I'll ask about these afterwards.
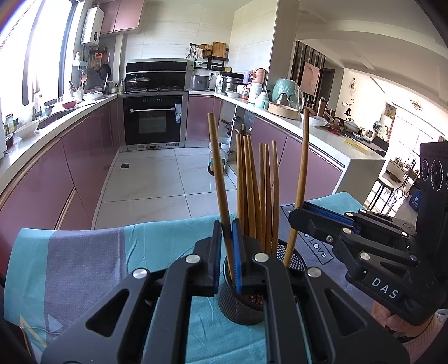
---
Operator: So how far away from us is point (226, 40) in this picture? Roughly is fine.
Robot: 212 centimeters
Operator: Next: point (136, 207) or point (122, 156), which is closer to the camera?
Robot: point (136, 207)
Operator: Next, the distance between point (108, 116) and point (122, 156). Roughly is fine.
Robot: 62 centimeters
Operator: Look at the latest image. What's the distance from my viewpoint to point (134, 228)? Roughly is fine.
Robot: 27 centimeters
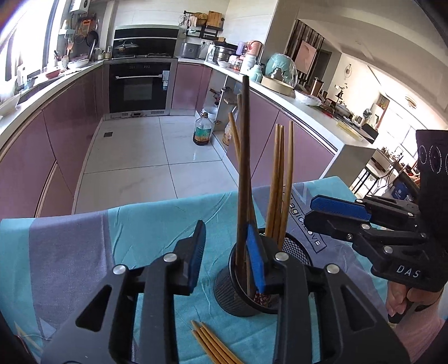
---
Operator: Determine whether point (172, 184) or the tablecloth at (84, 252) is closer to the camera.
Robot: the tablecloth at (84, 252)
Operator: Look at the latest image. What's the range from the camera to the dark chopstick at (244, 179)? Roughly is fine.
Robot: 12 centimeters
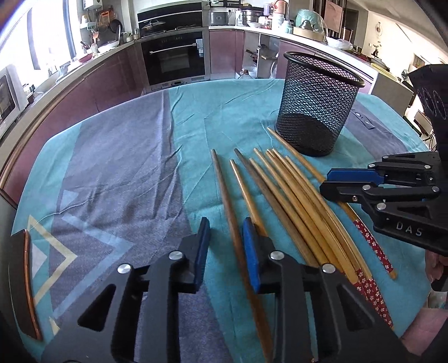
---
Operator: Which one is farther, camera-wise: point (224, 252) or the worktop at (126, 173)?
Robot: the worktop at (126, 173)
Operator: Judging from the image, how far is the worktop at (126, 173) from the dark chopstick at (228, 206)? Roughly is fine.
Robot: 11 centimeters
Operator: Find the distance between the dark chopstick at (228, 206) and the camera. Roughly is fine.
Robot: 14 centimeters
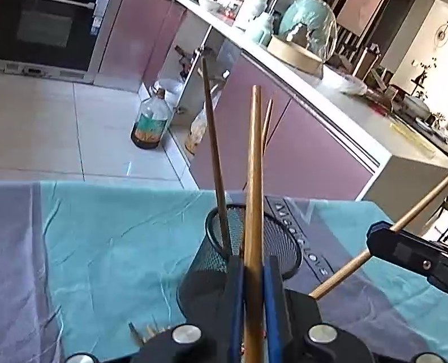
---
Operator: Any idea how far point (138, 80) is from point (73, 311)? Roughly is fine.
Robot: 238 centimeters
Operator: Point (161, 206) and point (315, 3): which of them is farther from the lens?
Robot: point (315, 3)
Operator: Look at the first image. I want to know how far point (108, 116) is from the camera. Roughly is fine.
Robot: 144 centimeters
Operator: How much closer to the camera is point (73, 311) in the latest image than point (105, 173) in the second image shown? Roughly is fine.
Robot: 91 centimeters
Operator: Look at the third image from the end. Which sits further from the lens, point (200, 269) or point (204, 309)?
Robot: point (200, 269)
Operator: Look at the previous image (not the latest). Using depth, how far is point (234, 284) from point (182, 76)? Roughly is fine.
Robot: 241 centimeters
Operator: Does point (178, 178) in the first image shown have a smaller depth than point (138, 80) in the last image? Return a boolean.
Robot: true
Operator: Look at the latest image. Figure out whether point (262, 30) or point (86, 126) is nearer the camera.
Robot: point (262, 30)
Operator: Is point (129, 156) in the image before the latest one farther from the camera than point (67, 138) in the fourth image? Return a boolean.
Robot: false
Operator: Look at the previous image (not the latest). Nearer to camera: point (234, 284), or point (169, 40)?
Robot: point (234, 284)
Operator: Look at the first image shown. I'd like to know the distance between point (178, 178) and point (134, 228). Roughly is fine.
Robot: 148 centimeters
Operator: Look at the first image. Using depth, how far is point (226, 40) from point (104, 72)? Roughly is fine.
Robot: 194 centimeters
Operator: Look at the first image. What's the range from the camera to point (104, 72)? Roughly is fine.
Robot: 162 centimeters
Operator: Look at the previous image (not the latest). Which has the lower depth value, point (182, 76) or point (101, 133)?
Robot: point (101, 133)
